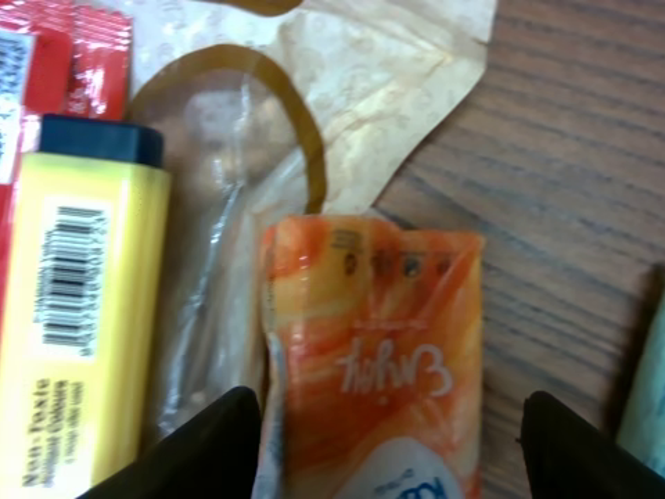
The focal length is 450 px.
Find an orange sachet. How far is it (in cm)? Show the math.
Position in the image: (373, 293)
Edge pixels: (270, 356), (481, 362)
Apparent span = √((481 - 270)² + (362 - 356)²) = 211 px
Physical span ≈ 4.5 cm
Distance = focal length · physical span / apparent span = 450 · 4.5 / 211 = 9.6 cm
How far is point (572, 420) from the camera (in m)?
0.076
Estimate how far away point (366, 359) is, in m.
0.089
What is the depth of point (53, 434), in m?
0.083
